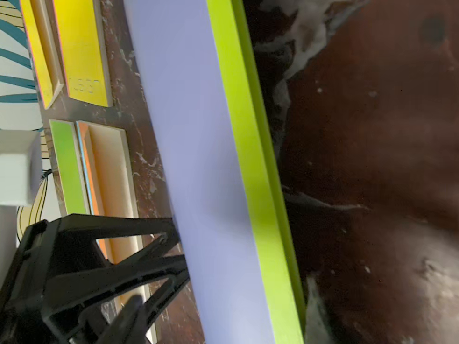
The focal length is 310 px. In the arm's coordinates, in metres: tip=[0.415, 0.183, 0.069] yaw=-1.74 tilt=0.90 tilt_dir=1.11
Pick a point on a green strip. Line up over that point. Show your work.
Green strip: pixel (243, 99)
Where the gripper would land: (262, 285)
Gap right in the image ≈ -0.008 m
Gap up in the image ≈ 0.058 m
Image right, in the arm's axes = (cos(yaw), sin(yaw)) = (cos(-1.74), sin(-1.74)) = (-0.168, -0.986)
Image up, in the arm's axes = (-sin(yaw), cos(yaw)) = (0.986, -0.168)
Move = gap right · image right + gap up · image up = -0.008 · (-0.168, -0.986) + 0.058 · (0.986, -0.168) = (0.059, -0.002) m
Goal = tip + move = (0.415, 0.183) + (0.059, -0.002) = (0.474, 0.181) m
Length of the move = √(0.059² + (-0.002)²) = 0.059 m
Lined up to begin with (within 0.02 m)? 0.059 ≥ 0.02, so no
